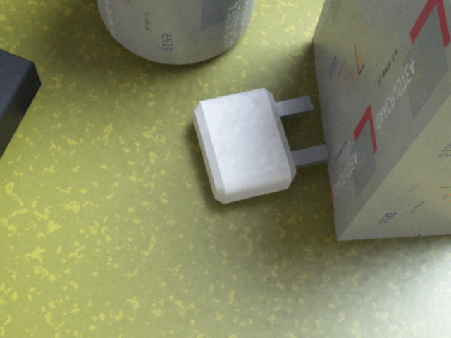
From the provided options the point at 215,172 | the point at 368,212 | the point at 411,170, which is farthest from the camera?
the point at 215,172

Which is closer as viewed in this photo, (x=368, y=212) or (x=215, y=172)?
(x=368, y=212)

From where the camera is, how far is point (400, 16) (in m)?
0.214

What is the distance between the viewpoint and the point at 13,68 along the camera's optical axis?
0.988 ft

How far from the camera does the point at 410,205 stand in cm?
26.6

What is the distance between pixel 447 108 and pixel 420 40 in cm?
2.2

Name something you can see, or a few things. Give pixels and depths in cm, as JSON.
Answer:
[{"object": "plug", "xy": [251, 144], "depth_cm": 29.9}]

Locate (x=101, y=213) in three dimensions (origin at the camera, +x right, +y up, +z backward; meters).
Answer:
(-0.049, -0.018, -0.305)

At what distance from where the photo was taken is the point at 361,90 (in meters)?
0.258

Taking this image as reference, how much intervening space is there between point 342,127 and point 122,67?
0.099m

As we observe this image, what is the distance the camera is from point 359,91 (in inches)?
10.28

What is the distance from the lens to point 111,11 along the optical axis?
304mm

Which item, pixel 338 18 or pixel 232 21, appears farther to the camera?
pixel 232 21

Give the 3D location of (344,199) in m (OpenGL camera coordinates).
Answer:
(0.045, -0.012, -0.291)

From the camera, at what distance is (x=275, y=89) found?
1.078 feet

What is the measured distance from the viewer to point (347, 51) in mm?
275

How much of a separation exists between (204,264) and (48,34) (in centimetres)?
12.0
